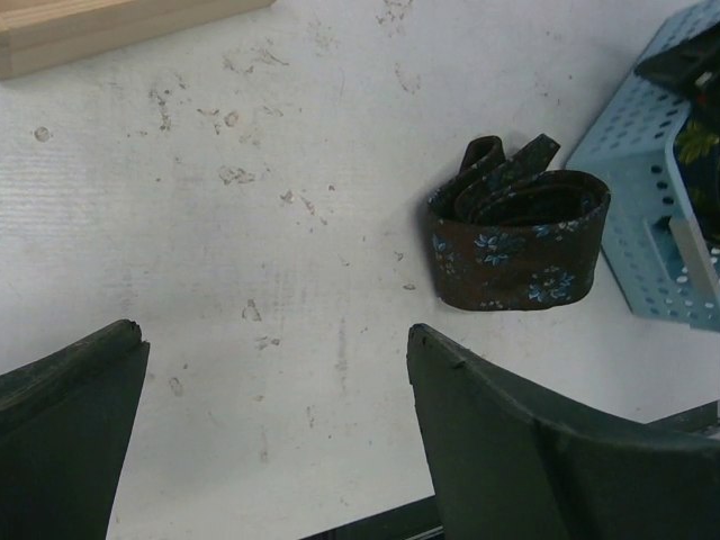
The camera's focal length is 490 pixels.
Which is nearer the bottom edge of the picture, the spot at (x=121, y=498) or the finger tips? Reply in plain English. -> The spot at (x=121, y=498) is closer to the bottom edge than the finger tips.
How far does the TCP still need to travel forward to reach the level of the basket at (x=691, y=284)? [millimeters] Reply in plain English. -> Depth-wise, along the approach, the basket at (x=691, y=284) lies in front of the fingers by 175 millimeters.
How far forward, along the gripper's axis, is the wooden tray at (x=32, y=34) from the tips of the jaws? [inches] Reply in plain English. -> The forward offset of the wooden tray at (x=32, y=34) from the gripper's fingertips along the gripper's axis is 4.4 inches.
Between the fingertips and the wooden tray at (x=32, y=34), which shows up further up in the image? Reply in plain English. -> In the image, the wooden tray at (x=32, y=34) appears further up.
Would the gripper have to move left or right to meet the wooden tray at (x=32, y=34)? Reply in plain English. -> Relative to the gripper, the wooden tray at (x=32, y=34) is on the left.
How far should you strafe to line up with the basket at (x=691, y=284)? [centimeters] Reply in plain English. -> The side offset from the fingertips to the basket at (x=691, y=284) works out to 34.4 centimeters to the right.
